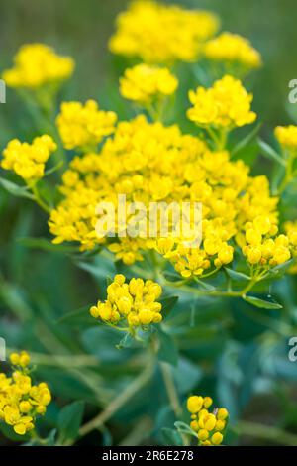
**Question:** Give the depth of the green leaf at (47,245) relative to the camera. (Unit: meters)
**Answer:** 0.342

**Question:** What is the distance between the green leaf at (47,245) and the green stem at (119,402), measured point to point (meters)?
**Answer:** 0.075

**Question:** how far the clump of yellow blooms at (168,182) from the surface at (260,201)
(Unit: meters)
**Answer:** 0.028

**Question:** Checking: how far is the surface at (260,201) from my camera right now (meters)?
**Answer:** 0.328

**Question:** How far into the scene is the surface at (78,201), counting from the camera (meters)?
**Answer:** 0.328

